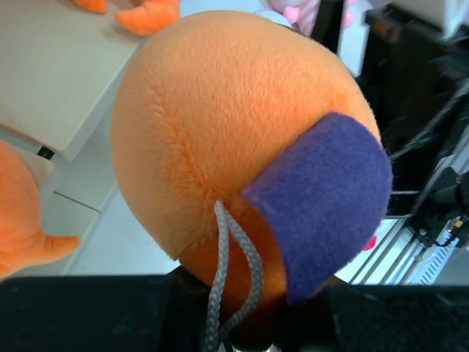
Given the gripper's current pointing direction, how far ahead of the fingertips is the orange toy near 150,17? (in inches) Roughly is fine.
7
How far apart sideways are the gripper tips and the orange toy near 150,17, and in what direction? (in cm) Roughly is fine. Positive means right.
-8
